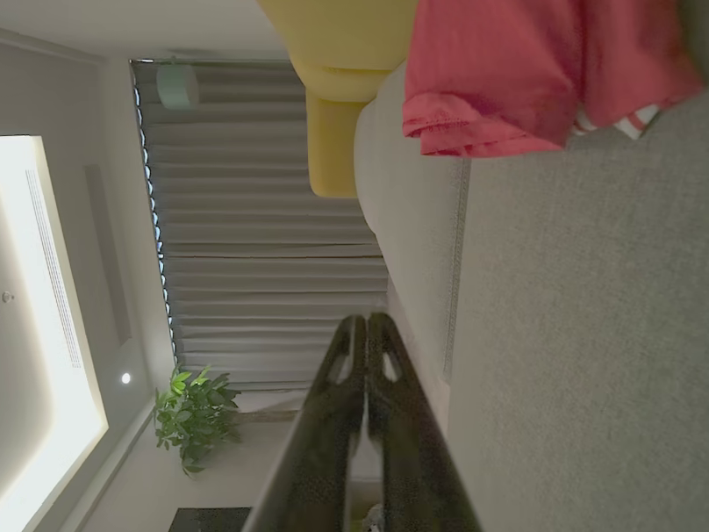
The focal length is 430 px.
(1) How far away from the viewer does the surface at (210, 176) sit? Report lengths in metres. No need to be exact. Answer in JSON.
Solution: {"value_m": 3.6}
(2) what is distance between the surface at (542, 449) and the surface at (232, 474)
Report lengths in metres. No need to be exact. Answer in JSON.
Solution: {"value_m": 3.5}
(3) What distance separates the surface at (123, 173) from the camera? Report lengths in metres. No need to be exact. Answer in JSON.
Solution: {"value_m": 3.6}
(4) When you look at this picture and think about how far things are from the camera, which would you say is nearer, the surface at (545, 74) or the surface at (88, 113)? Answer in JSON.
Solution: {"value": "surface at (545, 74)"}
